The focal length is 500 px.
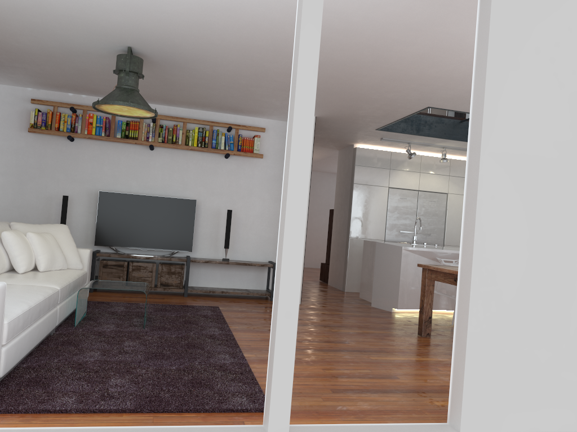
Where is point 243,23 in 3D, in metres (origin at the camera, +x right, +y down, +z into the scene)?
(-0.34, -1.45, 3.75)

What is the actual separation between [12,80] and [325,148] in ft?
16.9

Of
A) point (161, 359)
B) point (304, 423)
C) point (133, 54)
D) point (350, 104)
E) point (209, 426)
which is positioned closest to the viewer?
point (209, 426)

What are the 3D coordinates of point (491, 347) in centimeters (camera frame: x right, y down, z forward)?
(90, 58, 222)

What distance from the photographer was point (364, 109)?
607 centimetres

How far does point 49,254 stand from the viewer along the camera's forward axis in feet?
15.3

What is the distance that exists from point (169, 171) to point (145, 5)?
3355 millimetres

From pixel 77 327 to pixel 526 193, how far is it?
360 centimetres

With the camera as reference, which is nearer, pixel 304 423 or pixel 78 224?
pixel 304 423

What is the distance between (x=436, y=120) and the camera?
7.39 metres

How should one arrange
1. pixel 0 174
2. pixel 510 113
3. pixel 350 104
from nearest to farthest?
pixel 510 113 < pixel 350 104 < pixel 0 174

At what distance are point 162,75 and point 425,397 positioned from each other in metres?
4.07

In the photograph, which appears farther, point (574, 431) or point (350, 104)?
point (350, 104)

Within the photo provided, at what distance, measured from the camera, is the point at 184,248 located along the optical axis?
6610mm

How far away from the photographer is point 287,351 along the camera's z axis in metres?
2.01

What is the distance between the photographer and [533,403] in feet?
7.45

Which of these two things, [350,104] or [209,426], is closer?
[209,426]

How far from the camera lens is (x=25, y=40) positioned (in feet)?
14.9

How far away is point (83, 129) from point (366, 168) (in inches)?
175

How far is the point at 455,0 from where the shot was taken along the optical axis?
3.13 meters

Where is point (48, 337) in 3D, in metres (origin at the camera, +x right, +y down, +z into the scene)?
(-1.82, 0.92, 3.79)

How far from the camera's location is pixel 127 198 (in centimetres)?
645

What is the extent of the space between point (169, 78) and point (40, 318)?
2968 millimetres
